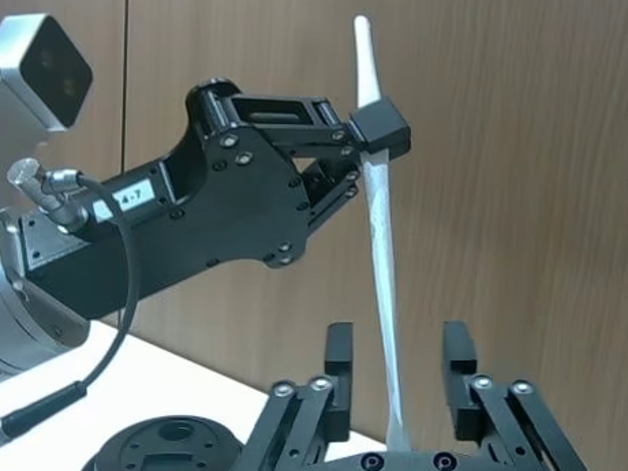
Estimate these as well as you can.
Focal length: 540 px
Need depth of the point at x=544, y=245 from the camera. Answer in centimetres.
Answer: 37.2
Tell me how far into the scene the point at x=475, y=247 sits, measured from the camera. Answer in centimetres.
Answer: 40.4
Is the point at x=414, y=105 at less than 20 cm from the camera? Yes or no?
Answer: No.
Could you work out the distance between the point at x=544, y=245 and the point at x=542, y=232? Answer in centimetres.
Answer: 0.9
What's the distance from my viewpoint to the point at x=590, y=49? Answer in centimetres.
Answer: 33.6
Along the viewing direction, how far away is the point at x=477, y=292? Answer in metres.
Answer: 0.409
